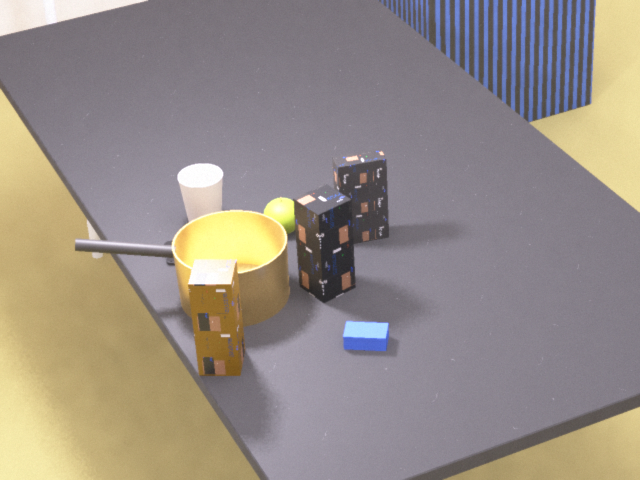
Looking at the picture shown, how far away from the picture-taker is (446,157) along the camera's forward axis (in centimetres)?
320.4

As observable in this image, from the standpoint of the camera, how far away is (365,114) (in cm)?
336.8

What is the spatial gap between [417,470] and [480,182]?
2.753 feet

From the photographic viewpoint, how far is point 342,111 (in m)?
3.384

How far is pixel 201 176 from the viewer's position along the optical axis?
9.902 feet

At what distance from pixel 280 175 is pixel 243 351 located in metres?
0.587

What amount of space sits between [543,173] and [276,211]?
0.551 metres

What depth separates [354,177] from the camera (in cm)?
288.4

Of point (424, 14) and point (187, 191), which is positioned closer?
point (187, 191)

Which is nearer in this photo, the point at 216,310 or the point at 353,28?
the point at 216,310

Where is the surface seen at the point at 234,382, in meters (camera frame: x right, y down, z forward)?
(-0.141, 0.235, 2.640)

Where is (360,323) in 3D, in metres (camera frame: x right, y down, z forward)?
(0.069, 0.141, 2.711)

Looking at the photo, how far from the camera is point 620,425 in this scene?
3.442m

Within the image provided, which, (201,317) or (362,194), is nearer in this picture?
(201,317)

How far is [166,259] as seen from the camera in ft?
9.643

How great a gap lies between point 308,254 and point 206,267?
0.254 metres

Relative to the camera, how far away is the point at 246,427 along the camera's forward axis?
254.3 cm

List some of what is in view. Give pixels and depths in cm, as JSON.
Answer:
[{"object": "block", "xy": [366, 336], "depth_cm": 267.9}, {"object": "pot", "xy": [223, 242], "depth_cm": 289.5}]
